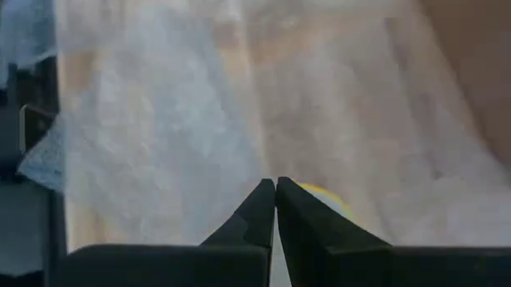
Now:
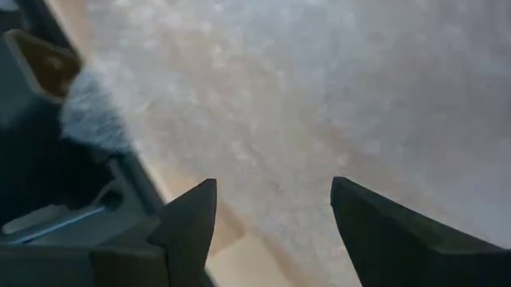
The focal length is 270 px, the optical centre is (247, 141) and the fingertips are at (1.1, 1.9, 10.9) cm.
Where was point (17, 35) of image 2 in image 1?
[27, 107]
